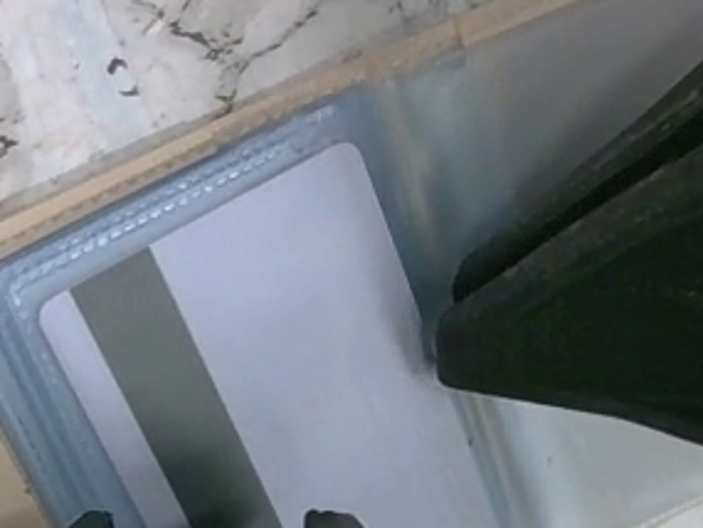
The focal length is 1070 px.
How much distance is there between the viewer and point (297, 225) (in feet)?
0.556

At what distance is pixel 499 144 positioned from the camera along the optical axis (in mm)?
185

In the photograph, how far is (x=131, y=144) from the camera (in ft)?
0.524

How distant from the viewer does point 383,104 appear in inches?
6.90

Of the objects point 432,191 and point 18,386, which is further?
point 432,191

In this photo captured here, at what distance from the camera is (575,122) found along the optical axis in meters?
0.192

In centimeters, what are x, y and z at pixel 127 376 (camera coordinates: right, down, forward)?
(-3.4, 1.7, 16.0)

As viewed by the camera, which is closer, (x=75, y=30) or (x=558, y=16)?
(x=75, y=30)

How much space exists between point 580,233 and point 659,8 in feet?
0.226

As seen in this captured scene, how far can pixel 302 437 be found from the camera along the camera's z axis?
172 mm

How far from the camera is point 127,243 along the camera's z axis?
159 millimetres

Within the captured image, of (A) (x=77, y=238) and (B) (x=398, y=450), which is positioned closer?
(A) (x=77, y=238)

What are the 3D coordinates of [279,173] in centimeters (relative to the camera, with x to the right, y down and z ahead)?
(-1.1, -1.3, 16.8)

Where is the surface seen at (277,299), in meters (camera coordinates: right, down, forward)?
(-0.012, 0.006, 0.169)

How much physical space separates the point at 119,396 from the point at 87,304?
0.015 meters

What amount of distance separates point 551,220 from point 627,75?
0.048 metres

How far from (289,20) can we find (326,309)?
45 mm

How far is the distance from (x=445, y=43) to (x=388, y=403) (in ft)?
0.194

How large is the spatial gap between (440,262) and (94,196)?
0.058 meters

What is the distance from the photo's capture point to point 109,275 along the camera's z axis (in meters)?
0.158

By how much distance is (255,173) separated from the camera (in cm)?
16.6
